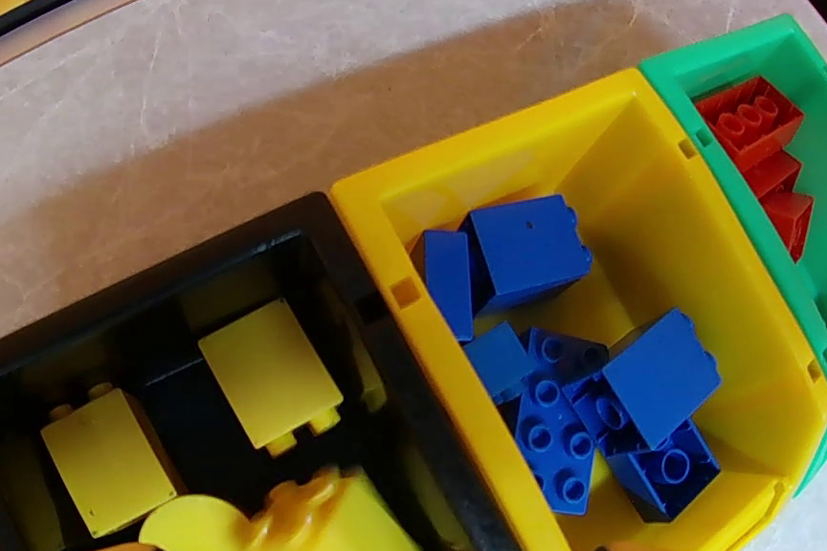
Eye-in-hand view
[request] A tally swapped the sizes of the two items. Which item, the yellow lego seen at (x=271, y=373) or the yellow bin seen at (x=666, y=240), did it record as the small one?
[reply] The yellow bin.
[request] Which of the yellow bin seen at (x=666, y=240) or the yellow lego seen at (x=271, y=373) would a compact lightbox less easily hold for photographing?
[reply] The yellow bin.
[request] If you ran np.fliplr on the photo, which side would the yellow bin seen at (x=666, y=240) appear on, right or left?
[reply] Left.
